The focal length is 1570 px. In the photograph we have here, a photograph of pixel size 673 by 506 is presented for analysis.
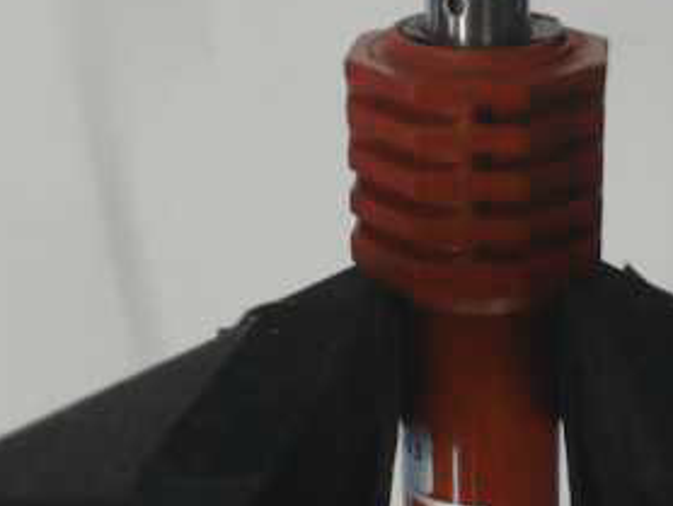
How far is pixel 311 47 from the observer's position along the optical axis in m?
0.257

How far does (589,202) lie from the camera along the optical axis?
14.5 cm

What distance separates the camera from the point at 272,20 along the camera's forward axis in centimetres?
25.3

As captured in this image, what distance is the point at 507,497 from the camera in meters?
0.153

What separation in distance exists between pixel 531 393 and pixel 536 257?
15mm

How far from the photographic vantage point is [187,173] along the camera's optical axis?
0.270 m

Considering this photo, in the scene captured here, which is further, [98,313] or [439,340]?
[98,313]

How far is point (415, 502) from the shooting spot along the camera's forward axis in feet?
0.514

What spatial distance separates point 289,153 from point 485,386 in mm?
126

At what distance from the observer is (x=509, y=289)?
0.143 meters

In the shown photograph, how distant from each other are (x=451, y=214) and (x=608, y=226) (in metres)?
0.146

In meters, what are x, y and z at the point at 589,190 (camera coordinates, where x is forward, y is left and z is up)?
(0.145, -0.023, 0.006)

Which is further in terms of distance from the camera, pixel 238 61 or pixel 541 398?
pixel 238 61

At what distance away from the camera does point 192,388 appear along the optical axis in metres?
0.109

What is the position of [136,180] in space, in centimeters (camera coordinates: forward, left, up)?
(27.1, 3.4, 1.2)

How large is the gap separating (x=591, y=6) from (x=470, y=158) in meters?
0.124

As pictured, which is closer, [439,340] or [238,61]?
[439,340]

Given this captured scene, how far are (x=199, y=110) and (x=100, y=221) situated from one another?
2.8cm

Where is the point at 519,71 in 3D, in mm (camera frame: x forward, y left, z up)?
(137, -16, 16)

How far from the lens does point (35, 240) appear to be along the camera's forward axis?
27.7cm

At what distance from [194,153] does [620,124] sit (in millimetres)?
73
